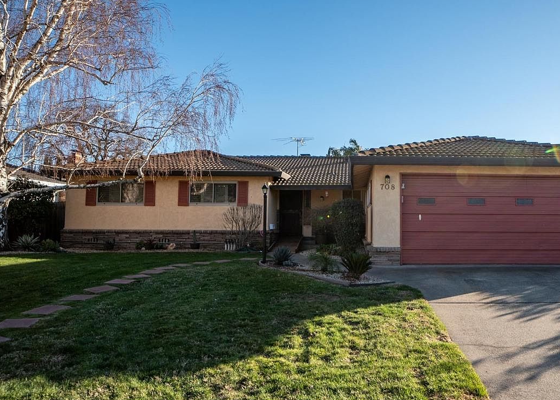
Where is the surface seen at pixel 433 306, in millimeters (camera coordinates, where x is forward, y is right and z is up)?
(6145, 2316, -1598)

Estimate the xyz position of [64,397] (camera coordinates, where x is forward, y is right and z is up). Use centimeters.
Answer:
(308, -159, -146)

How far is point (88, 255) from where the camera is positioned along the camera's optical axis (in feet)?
42.5

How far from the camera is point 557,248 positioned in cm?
1019

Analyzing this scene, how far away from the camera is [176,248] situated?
1556cm

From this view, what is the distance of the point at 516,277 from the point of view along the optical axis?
8394 millimetres

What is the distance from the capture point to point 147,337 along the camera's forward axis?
4469 millimetres

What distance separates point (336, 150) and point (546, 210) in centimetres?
3147

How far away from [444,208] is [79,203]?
13332 millimetres

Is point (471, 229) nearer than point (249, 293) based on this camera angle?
No

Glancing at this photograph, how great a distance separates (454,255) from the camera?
10.3 metres

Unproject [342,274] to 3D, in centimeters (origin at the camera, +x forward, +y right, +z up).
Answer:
(842, 129, -153)

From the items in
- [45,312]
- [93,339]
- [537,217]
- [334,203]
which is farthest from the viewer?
[334,203]

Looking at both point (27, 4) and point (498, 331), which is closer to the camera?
point (498, 331)

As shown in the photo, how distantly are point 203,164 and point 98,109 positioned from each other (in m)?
3.71

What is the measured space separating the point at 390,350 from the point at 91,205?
48.5 ft

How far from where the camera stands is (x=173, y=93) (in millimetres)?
11645

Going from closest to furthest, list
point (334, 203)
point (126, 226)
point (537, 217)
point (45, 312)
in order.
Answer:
point (45, 312) → point (537, 217) → point (334, 203) → point (126, 226)

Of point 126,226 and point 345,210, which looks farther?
point 126,226

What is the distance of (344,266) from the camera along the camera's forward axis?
26.9ft

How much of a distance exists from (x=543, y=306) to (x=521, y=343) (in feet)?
6.50

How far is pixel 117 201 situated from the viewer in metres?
16.4

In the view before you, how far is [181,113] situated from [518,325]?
9.61m
